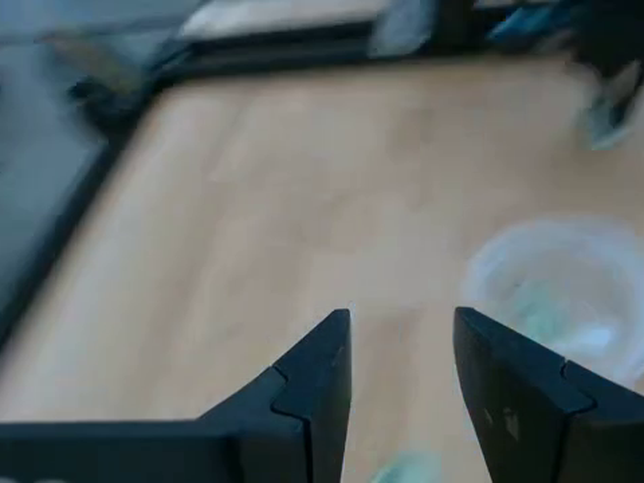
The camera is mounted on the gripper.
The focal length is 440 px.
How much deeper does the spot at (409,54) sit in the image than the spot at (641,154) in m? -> Something like 0.132 m.
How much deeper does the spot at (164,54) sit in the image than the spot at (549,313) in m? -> Something like 0.297 m.
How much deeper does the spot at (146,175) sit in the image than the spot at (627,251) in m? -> Something like 0.233 m.
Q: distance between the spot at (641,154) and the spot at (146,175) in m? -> About 0.463 m.
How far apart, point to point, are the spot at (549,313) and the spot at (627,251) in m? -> The distance is about 0.058 m.
